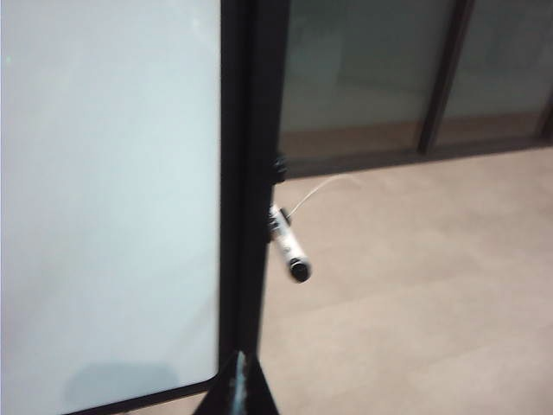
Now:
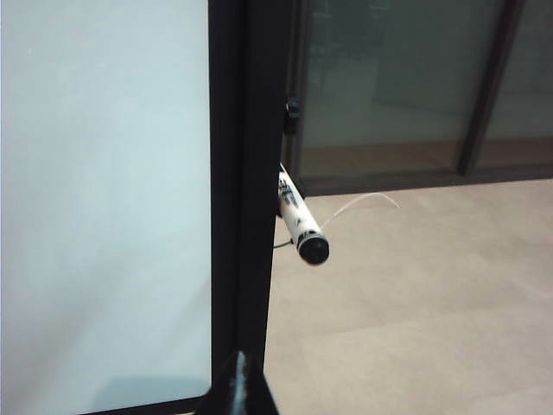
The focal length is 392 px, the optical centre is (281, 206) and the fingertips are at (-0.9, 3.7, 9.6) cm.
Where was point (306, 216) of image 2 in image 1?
[293, 245]
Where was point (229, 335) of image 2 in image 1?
[230, 334]
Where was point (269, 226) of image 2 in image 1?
[263, 252]
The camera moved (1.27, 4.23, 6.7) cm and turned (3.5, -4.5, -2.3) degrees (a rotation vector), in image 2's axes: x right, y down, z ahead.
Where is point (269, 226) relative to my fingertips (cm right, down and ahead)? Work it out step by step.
In image 1: (263, 252)
Lens distortion: small
With the camera's turn undone = (263, 252) rotated by (-3.5, 4.5, 2.3) degrees = (291, 276)
Parallax in y = 276 − 226 = 50 px
Pixels from centre = 276 − 206 = 70 px
Depth = (focal length × move down − pixels from centre × move ahead) ÷ parallax = (392 × 4.23 − 70 × 6.7) ÷ 50 = (1658.16 − 469) ÷ 50 = 1189.16 ÷ 50 = 23.8 cm
Right of the camera = (x − centre x) × depth ÷ focal length = (269 − 281) × 23.8 ÷ 392 = -0.7 cm
Down from the camera = (y − centre y) × depth ÷ focal length = (226 − 206) × 23.8 ÷ 392 = 1.2 cm
From the fingertips = (right, down, depth) − fingertips = (-0.7, 1.2, 23.8) − (-0.9, 3.7, 9.6) = (0.2, -2.5, 14.2) cm
If I closed now, would that point be between the fingertips? no
